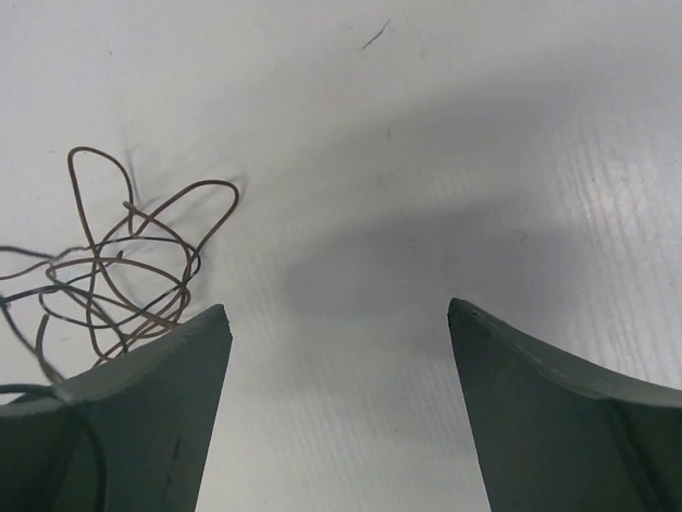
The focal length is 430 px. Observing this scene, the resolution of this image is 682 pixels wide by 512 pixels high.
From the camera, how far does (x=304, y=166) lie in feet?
0.581

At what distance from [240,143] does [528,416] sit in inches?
6.04

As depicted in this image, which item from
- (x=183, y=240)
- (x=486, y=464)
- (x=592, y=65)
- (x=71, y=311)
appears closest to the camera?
(x=486, y=464)

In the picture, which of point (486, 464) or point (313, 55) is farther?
point (313, 55)

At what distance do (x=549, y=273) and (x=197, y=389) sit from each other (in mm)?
122

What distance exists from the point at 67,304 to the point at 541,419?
0.253 metres

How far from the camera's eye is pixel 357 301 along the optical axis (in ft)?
0.581

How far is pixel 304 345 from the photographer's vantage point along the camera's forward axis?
190 millimetres

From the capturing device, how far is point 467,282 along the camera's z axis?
0.160 m

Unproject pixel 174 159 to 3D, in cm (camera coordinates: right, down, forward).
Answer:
(-7.9, -4.6, 20.1)

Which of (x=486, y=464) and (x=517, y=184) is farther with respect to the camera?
(x=517, y=184)

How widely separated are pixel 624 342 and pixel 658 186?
53 mm

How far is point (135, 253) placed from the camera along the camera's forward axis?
0.218m

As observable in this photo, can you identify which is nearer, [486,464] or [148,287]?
[486,464]

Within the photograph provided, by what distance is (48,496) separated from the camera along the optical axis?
0.061 meters

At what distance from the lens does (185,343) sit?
10.6 cm

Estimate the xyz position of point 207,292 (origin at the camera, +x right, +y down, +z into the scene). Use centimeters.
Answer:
(-6.5, 1.8, 20.5)

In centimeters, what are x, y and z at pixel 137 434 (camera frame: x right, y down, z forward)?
(-4.0, 3.5, 8.2)

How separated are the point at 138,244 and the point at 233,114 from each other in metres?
0.085

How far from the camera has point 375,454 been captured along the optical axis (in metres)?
0.188

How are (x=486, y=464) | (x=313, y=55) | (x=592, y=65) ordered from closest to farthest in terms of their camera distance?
(x=486, y=464), (x=592, y=65), (x=313, y=55)

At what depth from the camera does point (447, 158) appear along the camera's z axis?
0.156m

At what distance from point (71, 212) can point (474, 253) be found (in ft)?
0.694
